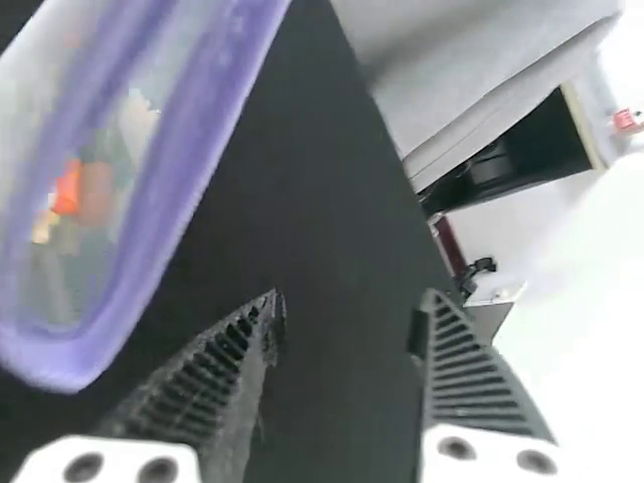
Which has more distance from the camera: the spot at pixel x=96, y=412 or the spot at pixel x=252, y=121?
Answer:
The spot at pixel x=252, y=121 is deeper.
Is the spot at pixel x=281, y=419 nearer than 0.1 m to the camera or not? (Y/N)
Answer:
N
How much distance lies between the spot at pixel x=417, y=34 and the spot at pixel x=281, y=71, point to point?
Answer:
Roughly 0.309 m in a straight line.
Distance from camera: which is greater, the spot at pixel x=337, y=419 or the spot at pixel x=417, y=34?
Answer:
The spot at pixel x=417, y=34 is more distant.
